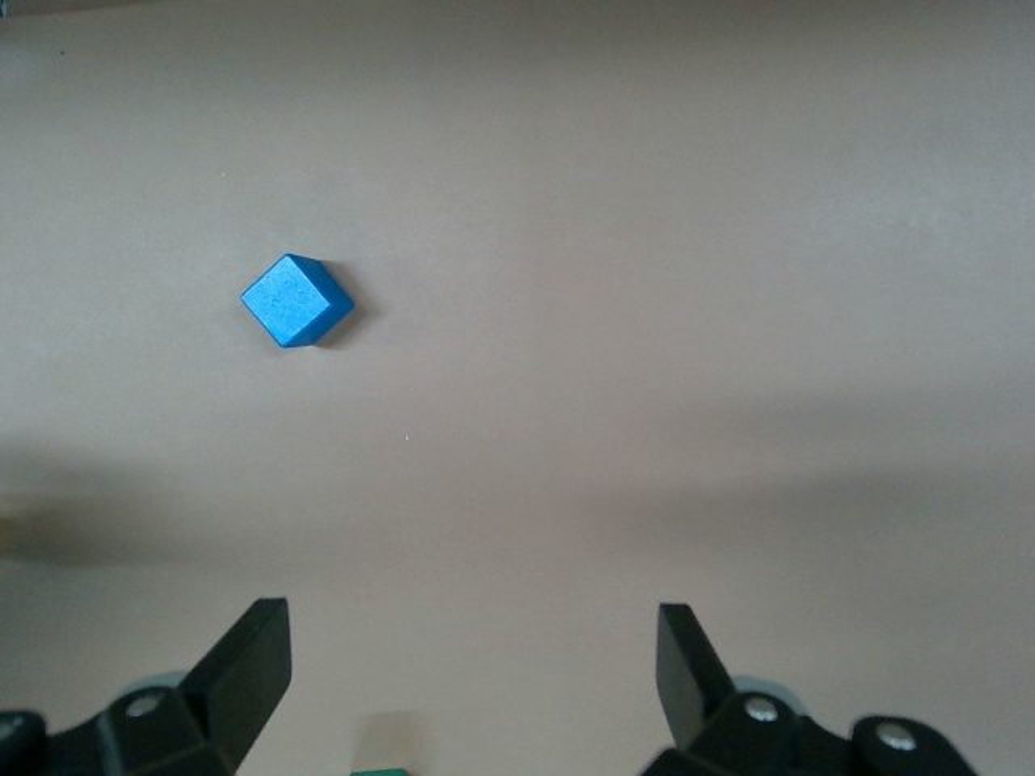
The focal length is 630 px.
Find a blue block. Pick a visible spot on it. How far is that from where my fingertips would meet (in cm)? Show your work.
Where the fingertips would meet: at (480, 618), depth ≈ 16.4 cm
Blue block: at (299, 301), depth ≈ 43.5 cm
Ahead = object depth − fingertip depth = 43.5 − 16.4 = 27.1 cm
Right of the fingertips ≈ -14.4 cm
Down from the fingertips ≈ -12.2 cm
Distance = √(ahead² + right² + down²) = √(27.1² + (-14.4)² + (-12.2)²) = 33.0 cm
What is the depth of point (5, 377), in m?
0.509
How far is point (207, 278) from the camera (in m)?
0.489
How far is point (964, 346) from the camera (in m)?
0.458
